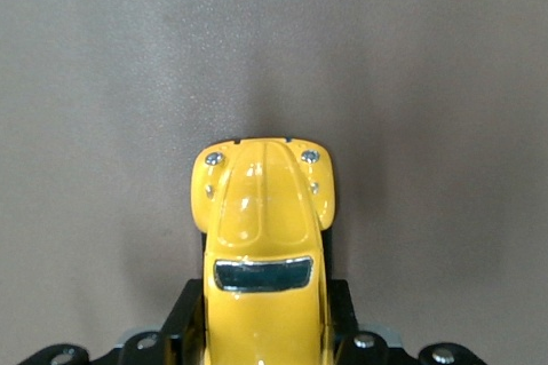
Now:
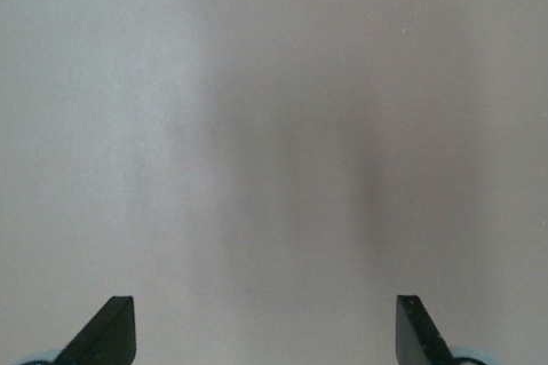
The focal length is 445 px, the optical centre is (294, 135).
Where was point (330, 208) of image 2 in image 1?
[355, 43]
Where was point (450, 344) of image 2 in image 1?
on the gripper
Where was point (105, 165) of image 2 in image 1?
out of view
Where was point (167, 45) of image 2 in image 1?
out of view
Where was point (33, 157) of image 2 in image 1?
out of view
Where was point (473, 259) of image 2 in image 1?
out of view
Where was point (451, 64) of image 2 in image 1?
out of view
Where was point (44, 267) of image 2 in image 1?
out of view
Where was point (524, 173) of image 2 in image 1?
out of view
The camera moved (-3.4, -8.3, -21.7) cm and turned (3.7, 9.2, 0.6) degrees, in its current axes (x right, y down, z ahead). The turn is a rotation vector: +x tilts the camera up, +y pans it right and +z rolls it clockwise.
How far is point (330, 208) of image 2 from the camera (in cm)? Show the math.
Same point in image 1: (355, 43)
Lens distortion: small
Corrected for the turn = (355, 43) rotated by (-3.7, -9.2, -0.6) degrees = (282, 73)
Shift in y = 73 − 208 = -135 px
Pixels from centre = 73 − 135 = -62 px
Depth = (focal length × move down − pixels from centre × move ahead) / shift = (445 × (-8.3) − (-62) × (-21.7)) / (-135) = (-3693.5 − 1345.4) / (-135) = -5038.9 / (-135) = 37.3 cm
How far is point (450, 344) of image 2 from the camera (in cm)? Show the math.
Same point in image 1: it moves with the camera, so can't triangulate
Depth ≈ 40.0 cm
